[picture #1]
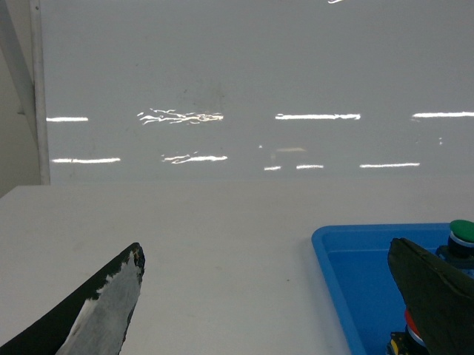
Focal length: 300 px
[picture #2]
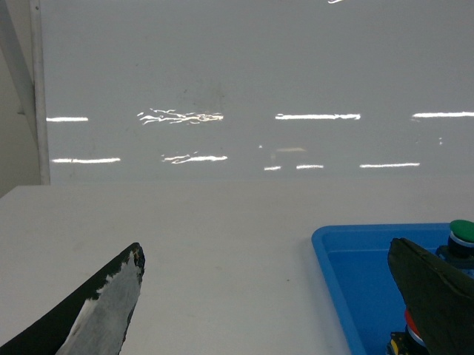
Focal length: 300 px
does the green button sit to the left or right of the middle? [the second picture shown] Right.
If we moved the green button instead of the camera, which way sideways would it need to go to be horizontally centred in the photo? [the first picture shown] Left.
